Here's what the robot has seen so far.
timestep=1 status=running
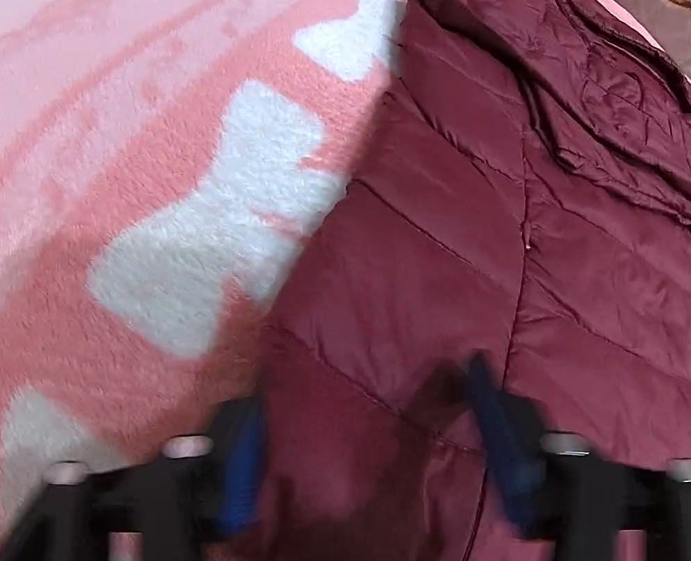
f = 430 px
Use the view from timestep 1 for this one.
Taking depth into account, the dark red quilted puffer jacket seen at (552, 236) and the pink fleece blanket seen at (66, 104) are twenty-one centimetres apart.
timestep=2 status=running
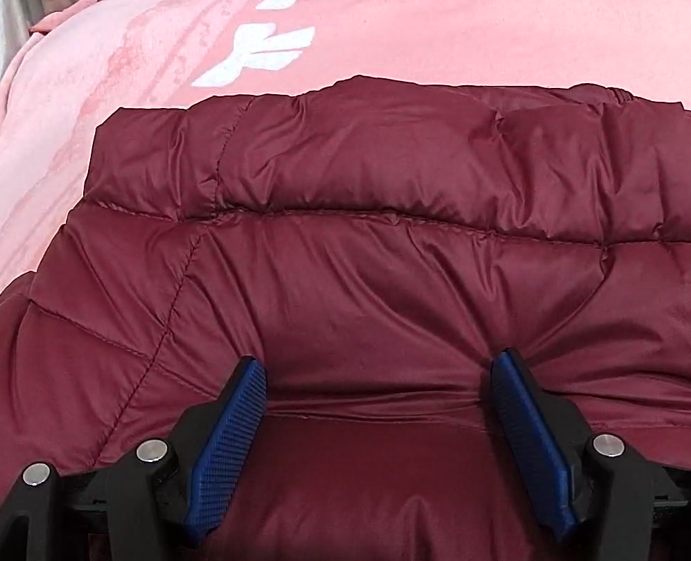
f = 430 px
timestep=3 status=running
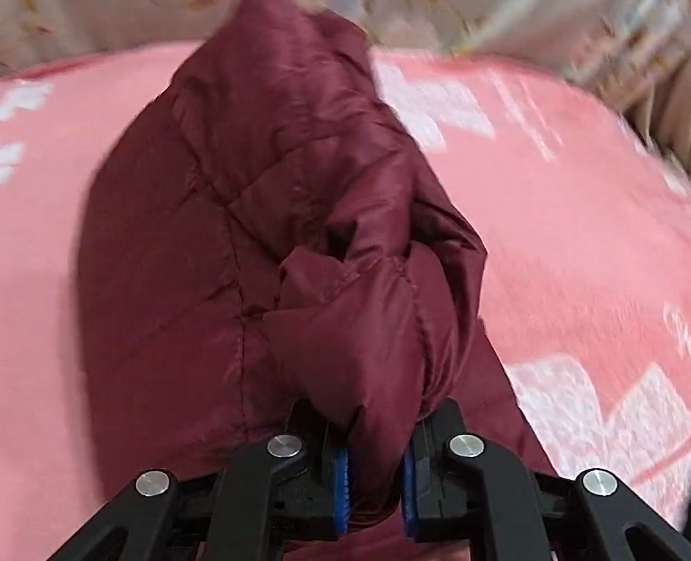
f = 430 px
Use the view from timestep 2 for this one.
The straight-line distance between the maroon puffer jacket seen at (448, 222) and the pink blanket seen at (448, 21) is twenty-eight centimetres.
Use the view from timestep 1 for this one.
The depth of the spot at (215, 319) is twelve centimetres.
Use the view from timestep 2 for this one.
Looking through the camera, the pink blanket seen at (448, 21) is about thirty-one centimetres away.
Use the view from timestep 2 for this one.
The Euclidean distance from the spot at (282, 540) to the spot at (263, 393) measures four centimetres.
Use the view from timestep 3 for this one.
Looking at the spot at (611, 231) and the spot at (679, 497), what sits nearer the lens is the spot at (679, 497).
